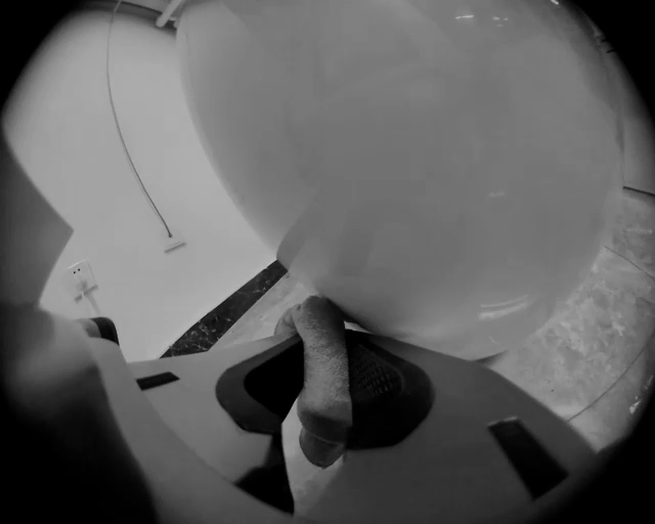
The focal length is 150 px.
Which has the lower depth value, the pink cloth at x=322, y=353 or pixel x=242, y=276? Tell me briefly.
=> The pink cloth at x=322, y=353 sits closer.
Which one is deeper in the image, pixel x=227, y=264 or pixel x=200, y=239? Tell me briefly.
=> Pixel x=227, y=264 is further.
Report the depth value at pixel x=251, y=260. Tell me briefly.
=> Estimated at 28.7 in.
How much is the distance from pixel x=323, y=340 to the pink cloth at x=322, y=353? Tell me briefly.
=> Around 0.3 in.
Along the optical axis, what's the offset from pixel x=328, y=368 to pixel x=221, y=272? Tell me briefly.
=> Depth difference is 19.5 in.
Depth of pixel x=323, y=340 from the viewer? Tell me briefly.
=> It's about 3.4 in away.
